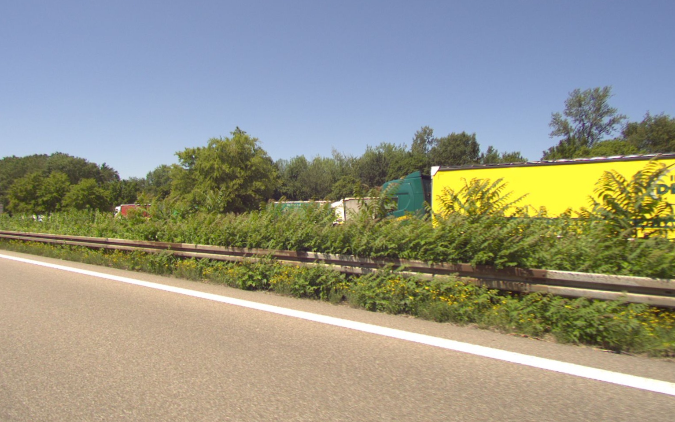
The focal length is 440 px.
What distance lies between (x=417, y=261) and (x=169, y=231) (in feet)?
23.3

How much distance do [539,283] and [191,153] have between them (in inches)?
1907

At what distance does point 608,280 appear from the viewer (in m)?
5.44

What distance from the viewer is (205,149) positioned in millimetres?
50898

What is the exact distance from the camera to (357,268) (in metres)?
7.43

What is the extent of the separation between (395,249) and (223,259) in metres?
4.10

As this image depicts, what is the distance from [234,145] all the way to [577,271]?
142 feet

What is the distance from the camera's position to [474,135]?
7751cm

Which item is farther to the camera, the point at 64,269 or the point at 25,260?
the point at 25,260

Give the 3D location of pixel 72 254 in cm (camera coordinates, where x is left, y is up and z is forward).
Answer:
(867, -138, 1366)

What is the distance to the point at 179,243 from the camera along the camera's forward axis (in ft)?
35.0

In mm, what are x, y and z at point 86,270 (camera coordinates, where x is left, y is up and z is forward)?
(6505, -1505, 10866)

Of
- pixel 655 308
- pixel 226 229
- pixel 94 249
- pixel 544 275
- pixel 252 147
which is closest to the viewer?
pixel 655 308

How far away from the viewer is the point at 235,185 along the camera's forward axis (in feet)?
142

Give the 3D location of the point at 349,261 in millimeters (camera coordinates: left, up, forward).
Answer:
(-198, -850, 7675)

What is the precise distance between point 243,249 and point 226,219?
91.9 inches

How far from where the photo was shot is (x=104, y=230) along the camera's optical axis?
1365 cm

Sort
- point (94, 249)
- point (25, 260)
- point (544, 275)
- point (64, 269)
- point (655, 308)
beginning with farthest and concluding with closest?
point (94, 249) → point (25, 260) → point (64, 269) → point (544, 275) → point (655, 308)

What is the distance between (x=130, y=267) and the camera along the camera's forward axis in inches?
435

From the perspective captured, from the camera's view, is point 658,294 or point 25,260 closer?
point 658,294

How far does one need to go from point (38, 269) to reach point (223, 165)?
34520mm

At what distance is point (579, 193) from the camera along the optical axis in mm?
16734

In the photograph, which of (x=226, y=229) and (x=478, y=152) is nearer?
(x=226, y=229)
